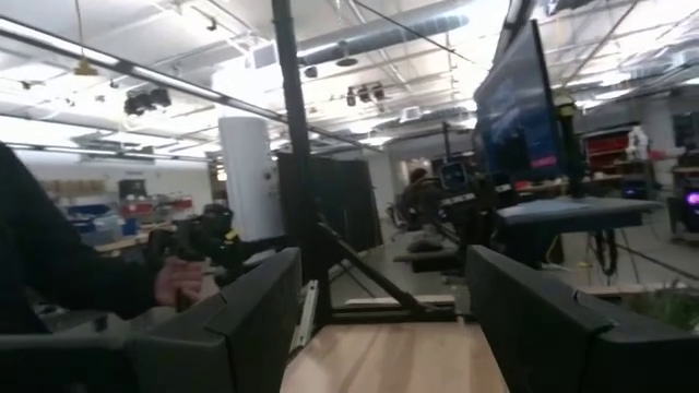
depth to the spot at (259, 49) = 389.9cm
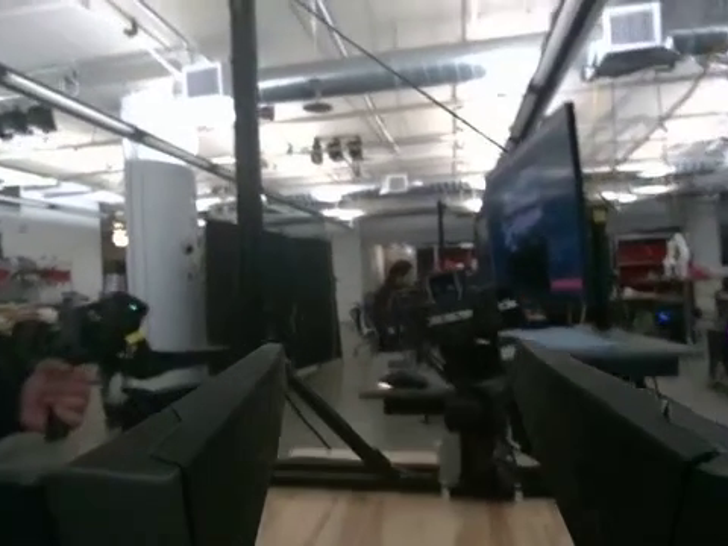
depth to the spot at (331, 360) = 564.0cm
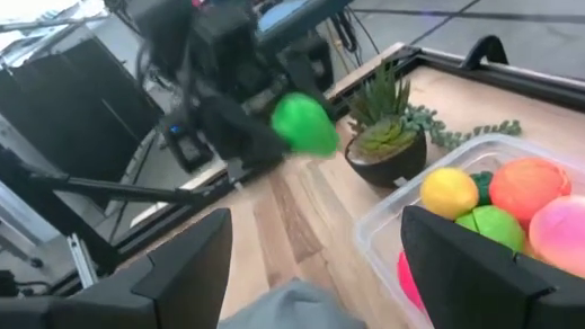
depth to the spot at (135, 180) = 406.6cm
